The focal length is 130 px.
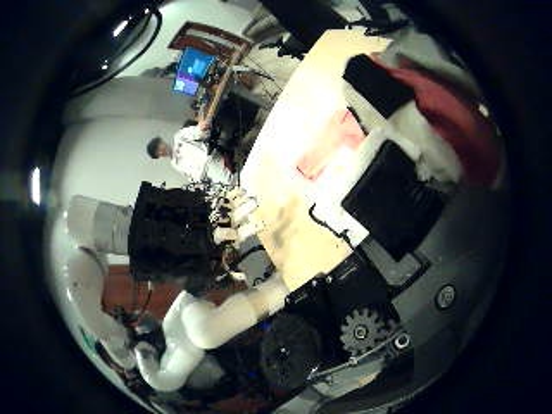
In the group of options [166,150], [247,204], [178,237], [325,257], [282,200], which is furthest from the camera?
[166,150]

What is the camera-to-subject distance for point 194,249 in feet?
0.454

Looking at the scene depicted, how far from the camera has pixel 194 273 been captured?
5.56 inches

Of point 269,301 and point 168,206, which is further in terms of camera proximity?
point 269,301

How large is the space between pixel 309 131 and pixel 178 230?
12.74 inches

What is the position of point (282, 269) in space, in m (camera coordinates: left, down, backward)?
(-0.028, 0.190, -0.346)

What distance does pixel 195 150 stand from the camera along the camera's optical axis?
1055 millimetres

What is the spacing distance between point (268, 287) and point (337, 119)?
42.9cm

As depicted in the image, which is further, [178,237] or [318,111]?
[318,111]

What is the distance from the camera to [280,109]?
0.353m

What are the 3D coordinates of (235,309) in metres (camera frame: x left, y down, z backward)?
(0.083, 0.239, -0.234)

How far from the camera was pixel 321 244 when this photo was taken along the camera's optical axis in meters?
0.261

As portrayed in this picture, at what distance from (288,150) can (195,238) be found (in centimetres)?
29.6

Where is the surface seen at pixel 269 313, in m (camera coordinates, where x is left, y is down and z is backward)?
(0.006, 0.283, -0.272)

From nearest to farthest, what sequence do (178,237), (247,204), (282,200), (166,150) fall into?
1. (178,237)
2. (247,204)
3. (282,200)
4. (166,150)

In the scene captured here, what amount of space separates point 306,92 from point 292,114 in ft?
0.252

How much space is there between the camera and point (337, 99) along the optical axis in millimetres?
221

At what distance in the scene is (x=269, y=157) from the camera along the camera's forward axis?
0.386m

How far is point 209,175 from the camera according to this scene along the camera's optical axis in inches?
44.29

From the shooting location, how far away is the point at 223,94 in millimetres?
753

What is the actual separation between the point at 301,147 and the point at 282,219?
0.634 feet

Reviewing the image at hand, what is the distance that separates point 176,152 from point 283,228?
1.314 meters
